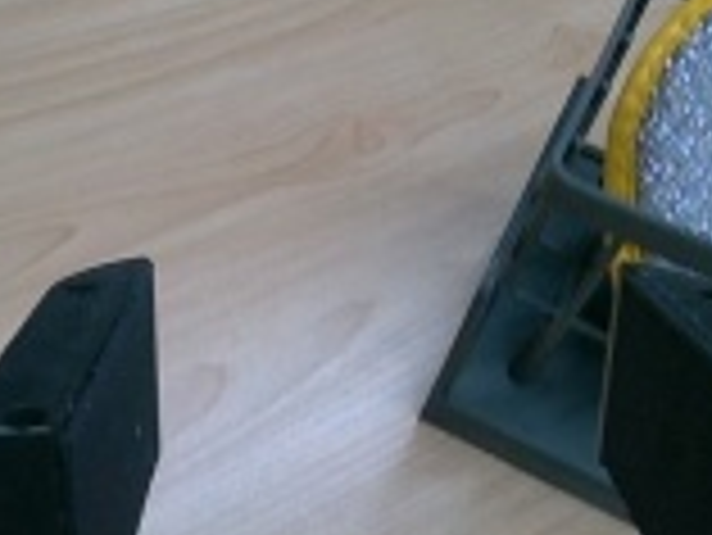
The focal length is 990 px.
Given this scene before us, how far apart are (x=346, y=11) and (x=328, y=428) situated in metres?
0.17

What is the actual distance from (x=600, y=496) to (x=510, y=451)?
2.6 cm

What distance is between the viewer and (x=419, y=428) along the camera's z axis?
0.905 ft

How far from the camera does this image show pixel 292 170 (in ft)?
1.05

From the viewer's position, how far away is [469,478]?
0.27 m

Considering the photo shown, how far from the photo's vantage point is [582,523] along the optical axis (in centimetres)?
26.9

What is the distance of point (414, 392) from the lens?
0.925ft

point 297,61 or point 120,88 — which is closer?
point 120,88

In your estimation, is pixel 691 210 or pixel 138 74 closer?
pixel 691 210

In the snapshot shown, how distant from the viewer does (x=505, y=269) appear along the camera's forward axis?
0.778 ft

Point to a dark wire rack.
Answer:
[564,333]

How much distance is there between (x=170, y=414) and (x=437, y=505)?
0.08 meters

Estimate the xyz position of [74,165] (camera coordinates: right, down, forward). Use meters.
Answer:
(-0.089, -0.032, 0.305)

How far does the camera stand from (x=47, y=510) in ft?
0.23

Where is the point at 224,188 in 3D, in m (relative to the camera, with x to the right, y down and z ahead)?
(-0.042, -0.025, 0.312)

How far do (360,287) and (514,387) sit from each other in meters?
0.06

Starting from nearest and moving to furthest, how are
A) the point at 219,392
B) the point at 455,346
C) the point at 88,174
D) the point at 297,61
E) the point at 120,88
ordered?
1. the point at 455,346
2. the point at 219,392
3. the point at 88,174
4. the point at 120,88
5. the point at 297,61

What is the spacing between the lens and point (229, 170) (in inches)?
12.44
